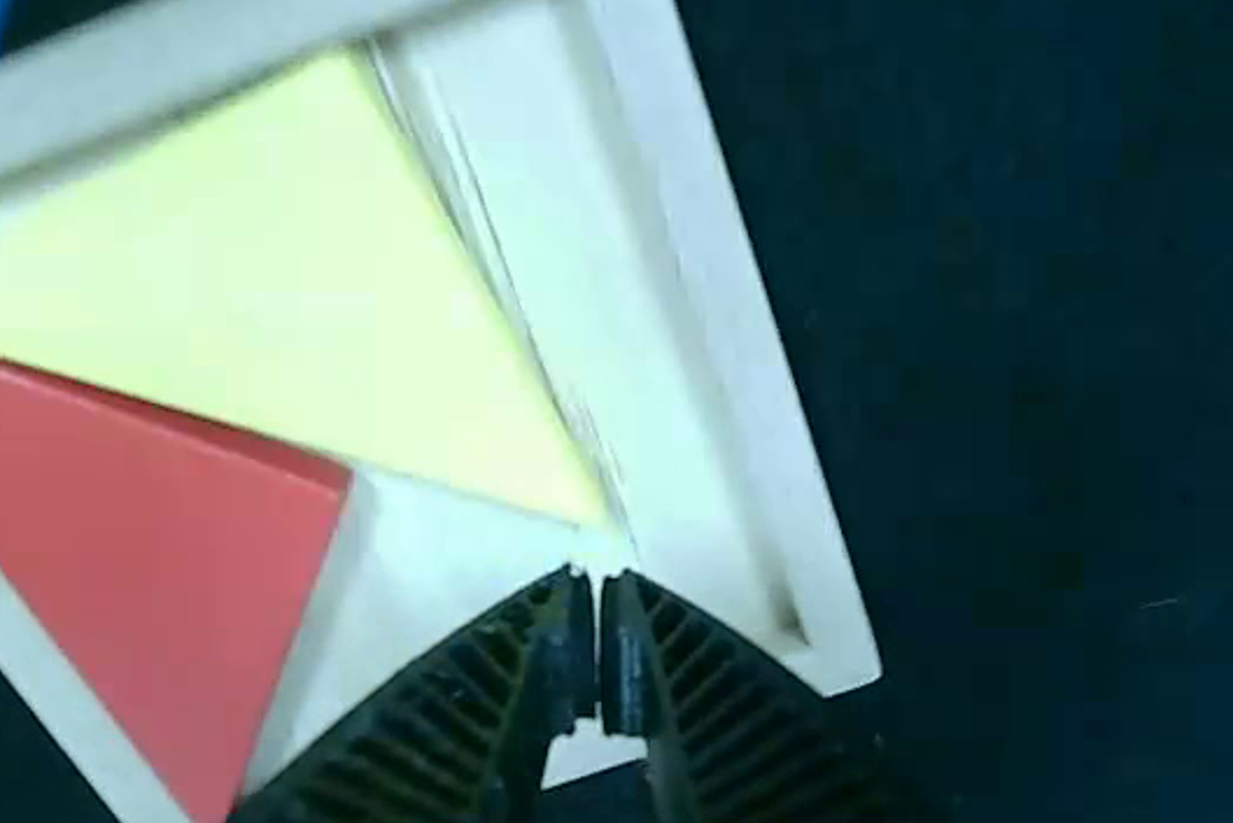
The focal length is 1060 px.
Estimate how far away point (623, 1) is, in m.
0.14
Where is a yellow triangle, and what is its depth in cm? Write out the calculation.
Location: (266, 273)
Edge pixels: (254, 428), (360, 59)
Apparent size = sqrt((360 - 254)^2 + (428 - 59)^2) = 384 px
True size: about 5.3 cm
Distance from the camera = focal length * true size / apparent size = 1060 * 5.3 / 384 = 14.6 cm
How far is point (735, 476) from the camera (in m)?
0.16
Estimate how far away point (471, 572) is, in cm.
16.6
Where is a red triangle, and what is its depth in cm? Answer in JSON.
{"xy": [157, 535], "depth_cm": 15.5}
